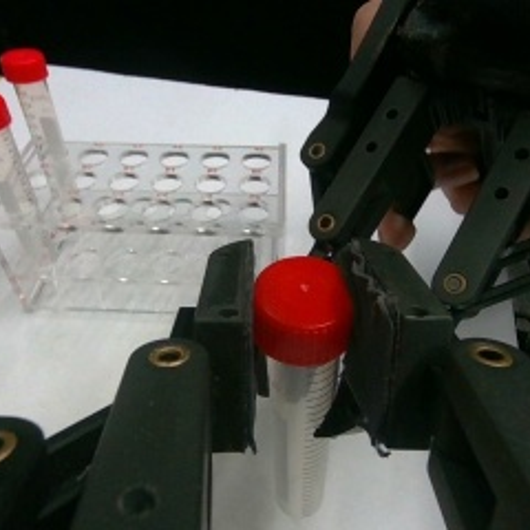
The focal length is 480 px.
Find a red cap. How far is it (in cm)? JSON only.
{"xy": [303, 312], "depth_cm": 8.5}
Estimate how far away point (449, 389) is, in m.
0.067
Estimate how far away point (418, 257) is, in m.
0.323
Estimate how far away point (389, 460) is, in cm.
22.5
